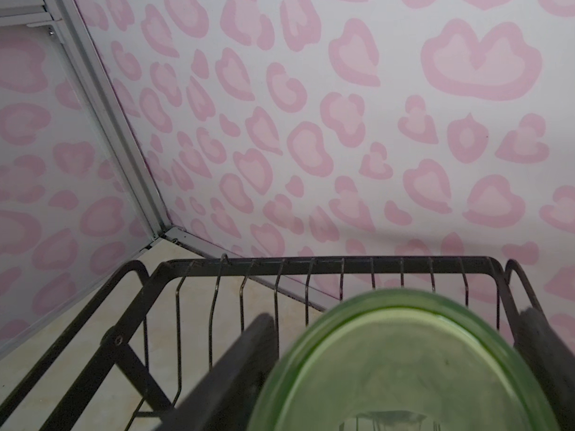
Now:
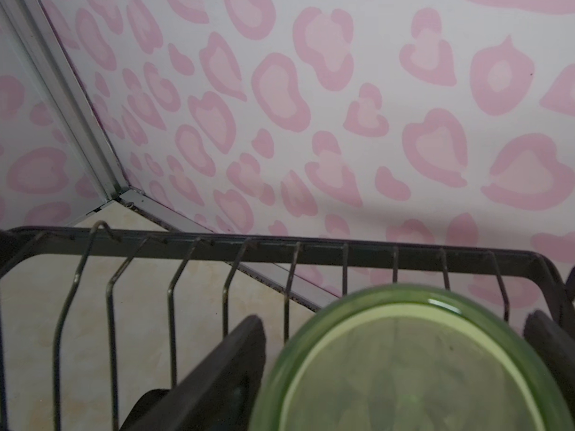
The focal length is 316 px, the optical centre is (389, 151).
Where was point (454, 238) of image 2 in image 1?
[447, 251]
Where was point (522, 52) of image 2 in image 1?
[479, 123]
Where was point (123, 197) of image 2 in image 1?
[168, 234]
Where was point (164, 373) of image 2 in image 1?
hidden
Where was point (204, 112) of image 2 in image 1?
[246, 163]
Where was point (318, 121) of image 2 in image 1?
[339, 168]
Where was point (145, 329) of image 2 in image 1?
[205, 341]
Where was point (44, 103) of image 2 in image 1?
[108, 160]
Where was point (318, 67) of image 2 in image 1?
[339, 131]
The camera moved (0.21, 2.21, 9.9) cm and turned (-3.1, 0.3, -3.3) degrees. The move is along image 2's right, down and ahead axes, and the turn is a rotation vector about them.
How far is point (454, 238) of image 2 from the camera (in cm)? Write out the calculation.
Match in image 1: (447, 251)
Lens distortion: small, but non-square pixels can throw off triangulation
Depth by eye ~ 29.0 cm
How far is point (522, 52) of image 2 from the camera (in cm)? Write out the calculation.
Match in image 1: (479, 123)
Lens distortion: small, but non-square pixels can throw off triangulation
Depth by eye ~ 20.0 cm
